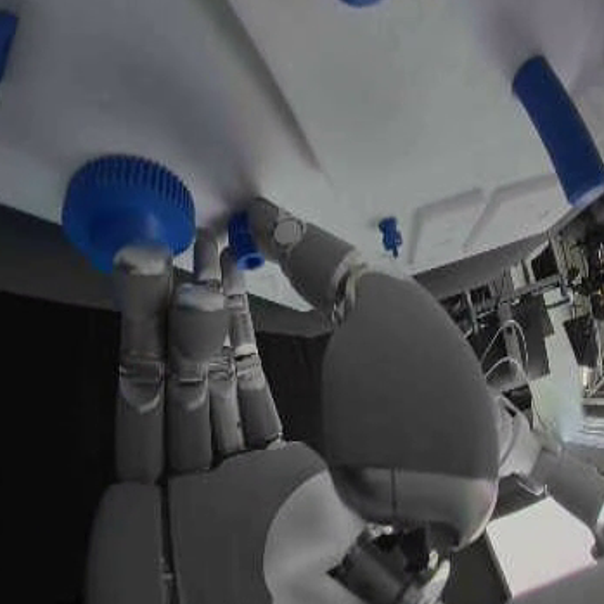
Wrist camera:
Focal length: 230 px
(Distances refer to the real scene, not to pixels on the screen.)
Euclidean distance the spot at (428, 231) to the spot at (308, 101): 5.3 inches
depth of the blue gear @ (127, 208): 2.8 inches
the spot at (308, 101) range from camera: 2.5 inches
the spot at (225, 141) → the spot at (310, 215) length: 2.7 inches
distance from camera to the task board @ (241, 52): 2.0 inches
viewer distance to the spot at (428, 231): 6.3 inches
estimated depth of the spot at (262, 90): 2.5 inches
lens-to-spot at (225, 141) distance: 3.0 inches
